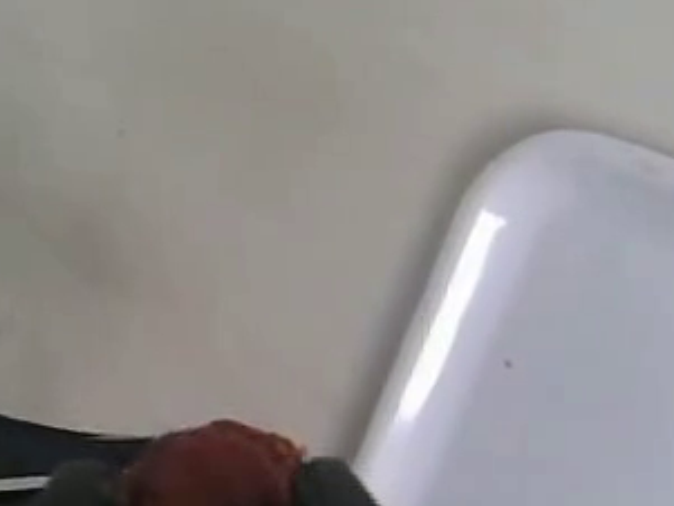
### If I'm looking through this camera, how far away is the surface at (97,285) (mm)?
Roughly 438 millimetres

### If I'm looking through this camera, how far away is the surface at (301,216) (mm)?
Roughly 355 millimetres

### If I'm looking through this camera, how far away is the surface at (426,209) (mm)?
Roughly 316 millimetres

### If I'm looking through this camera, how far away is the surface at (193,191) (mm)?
Roughly 399 millimetres

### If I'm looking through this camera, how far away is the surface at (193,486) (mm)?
Roughly 109 millimetres

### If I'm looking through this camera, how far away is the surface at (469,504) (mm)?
Roughly 289 millimetres

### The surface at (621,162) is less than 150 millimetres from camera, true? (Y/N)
N

